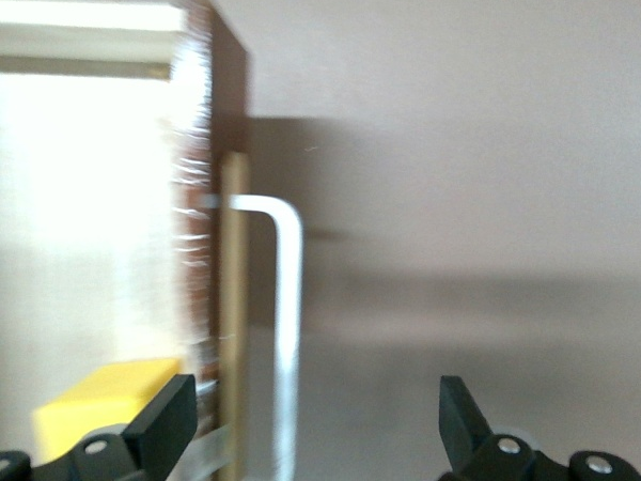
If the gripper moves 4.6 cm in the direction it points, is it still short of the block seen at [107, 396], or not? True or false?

False.

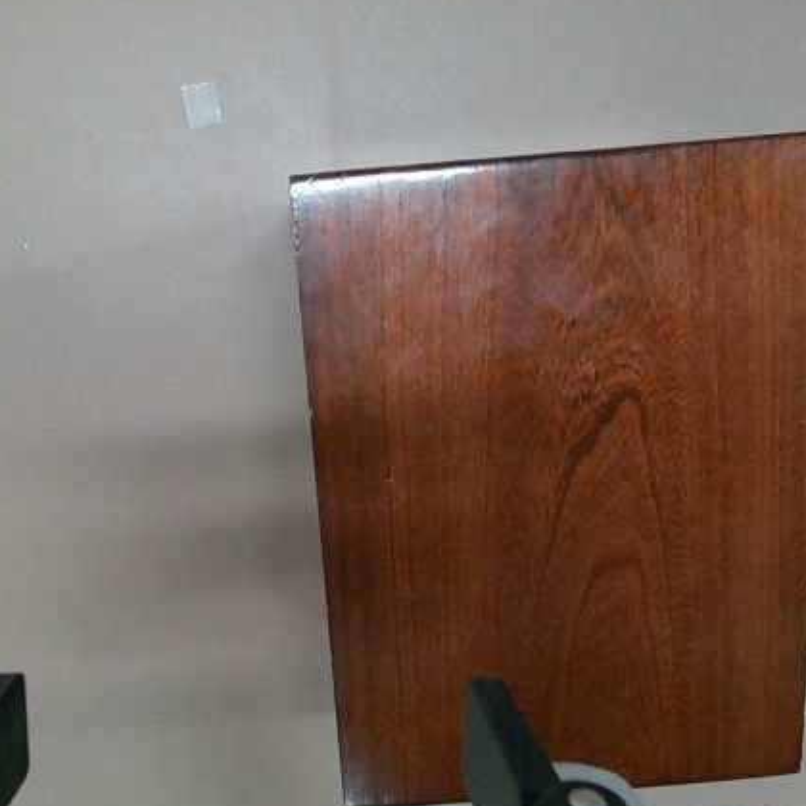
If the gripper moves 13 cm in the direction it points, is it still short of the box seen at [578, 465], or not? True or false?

True.

